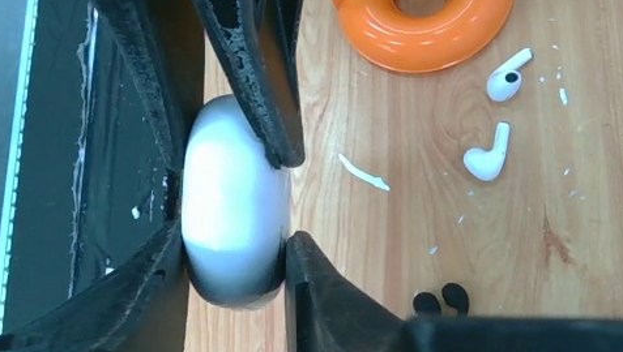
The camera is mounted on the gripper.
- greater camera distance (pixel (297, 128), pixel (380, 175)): Pixel (380, 175)
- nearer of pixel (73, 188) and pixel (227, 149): Pixel (227, 149)
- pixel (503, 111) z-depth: 29.8 centimetres
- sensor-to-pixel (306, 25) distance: 33.6 centimetres
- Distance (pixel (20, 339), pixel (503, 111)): 26.8 centimetres
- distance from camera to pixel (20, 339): 7.6 centimetres
